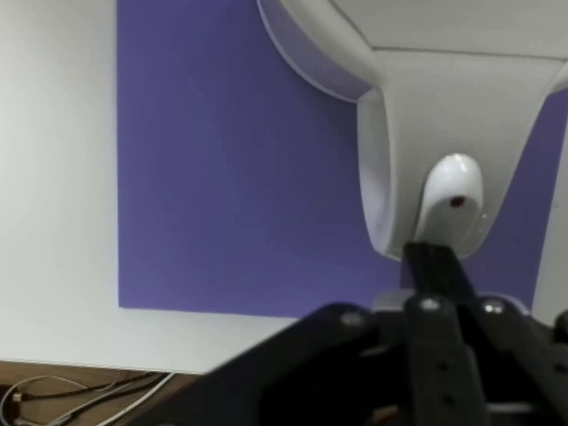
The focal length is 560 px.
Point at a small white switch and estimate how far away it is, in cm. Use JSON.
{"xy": [454, 185], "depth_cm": 15.6}
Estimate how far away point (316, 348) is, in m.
0.108
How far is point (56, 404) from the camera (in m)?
1.142
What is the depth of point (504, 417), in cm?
9.4
